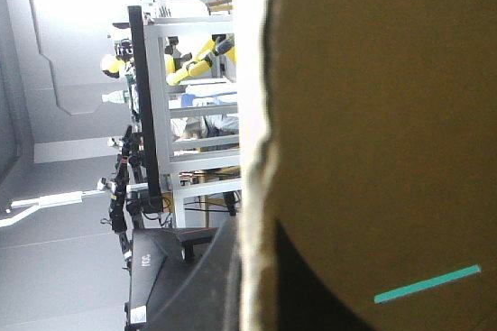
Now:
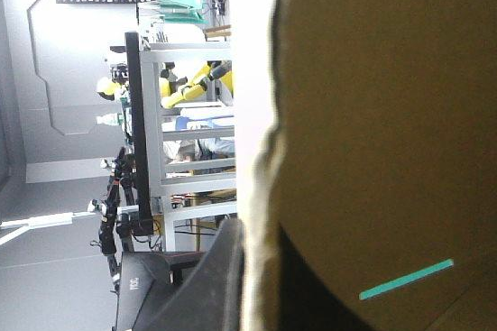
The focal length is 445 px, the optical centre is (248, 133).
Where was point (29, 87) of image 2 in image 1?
[33, 67]
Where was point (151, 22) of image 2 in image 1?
out of view
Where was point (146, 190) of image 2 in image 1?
[155, 168]
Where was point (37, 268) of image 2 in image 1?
[49, 246]
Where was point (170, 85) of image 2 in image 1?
[174, 61]
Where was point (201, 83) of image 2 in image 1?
[206, 59]
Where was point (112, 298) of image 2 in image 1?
[124, 275]
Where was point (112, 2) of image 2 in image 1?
out of view
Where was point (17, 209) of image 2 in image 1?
[27, 189]
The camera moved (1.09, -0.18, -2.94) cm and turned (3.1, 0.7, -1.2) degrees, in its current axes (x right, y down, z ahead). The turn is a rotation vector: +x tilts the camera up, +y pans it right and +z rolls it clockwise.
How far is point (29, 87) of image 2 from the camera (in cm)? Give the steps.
In image 1: (33, 67)
Lens distortion: small
With the camera's turn undone = (33, 67) rotated by (-3.1, -0.7, 1.2) degrees = (29, 87)
Parallax in x = 29 - 29 = 0 px, too small to triangulate
Depth by eye ≈ 510.1 cm
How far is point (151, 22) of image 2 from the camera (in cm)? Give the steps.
In image 1: out of view, so can't triangulate
Depth by eye ≈ 339.1 cm
